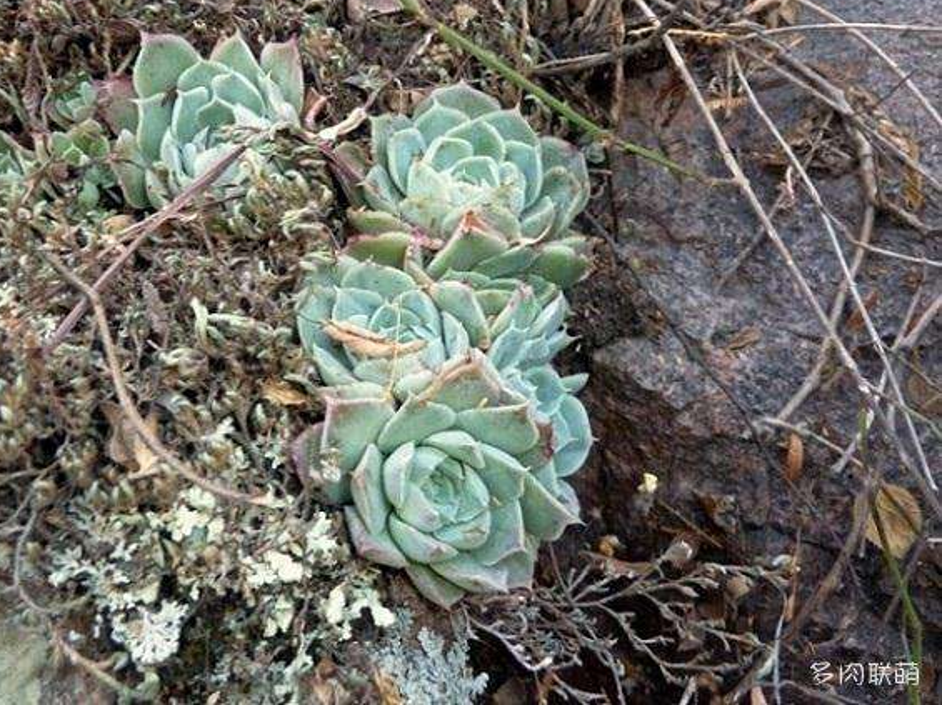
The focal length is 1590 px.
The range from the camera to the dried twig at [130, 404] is 45.2 cm.
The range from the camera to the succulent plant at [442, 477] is 48.4 cm.
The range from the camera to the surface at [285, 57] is 54.7 cm.
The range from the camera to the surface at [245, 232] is 51.6 cm.
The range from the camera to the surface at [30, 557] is 45.1 cm.
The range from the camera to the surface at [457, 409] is 48.6 cm.
